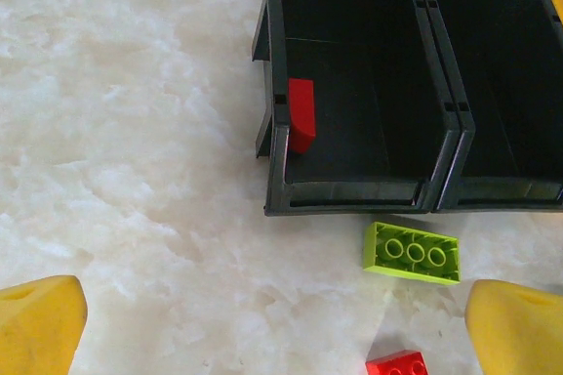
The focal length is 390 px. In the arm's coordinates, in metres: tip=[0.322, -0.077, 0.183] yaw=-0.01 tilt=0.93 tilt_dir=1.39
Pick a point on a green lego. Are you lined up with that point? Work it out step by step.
Green lego: pixel (413, 253)
Where the gripper would land if lowered vertically: (216, 325)
Error right in the picture ≈ 0.136 m
Error up in the picture ≈ 0.049 m
Picture right, in the arm's axes = (cos(yaw), sin(yaw)) = (cos(-0.01), sin(-0.01)) = (1.000, -0.010)
Picture up, in the arm's axes = (-sin(yaw), cos(yaw)) = (0.010, 1.000)
Move = error right * picture right + error up * picture up = 0.136 * (1.000, -0.010) + 0.049 * (0.010, 1.000) = (0.136, 0.048) m
Target = tip + move = (0.322, -0.077) + (0.136, 0.048) = (0.458, -0.029) m
Length of the move = sqrt(0.136^2 + 0.048^2) = 0.144 m
Lined up (within 0.02 m)? 0.144 >= 0.02, so no
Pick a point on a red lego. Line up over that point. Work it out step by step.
Red lego: pixel (301, 110)
Where the gripper would land if lowered vertically: (216, 325)
Error right in the picture ≈ 0.049 m
Error up in the picture ≈ 0.144 m
Picture right, in the arm's axes = (cos(yaw), sin(yaw)) = (cos(-0.01), sin(-0.01)) = (1.000, -0.010)
Picture up, in the arm's axes = (-sin(yaw), cos(yaw)) = (0.010, 1.000)
Move = error right * picture right + error up * picture up = 0.049 * (1.000, -0.010) + 0.144 * (0.010, 1.000) = (0.050, 0.144) m
Target = tip + move = (0.322, -0.077) + (0.050, 0.144) = (0.372, 0.067) m
Length of the move = sqrt(0.050^2 + 0.144^2) = 0.152 m
Lined up to begin with (within 0.02 m)? 0.152 >= 0.02, so no
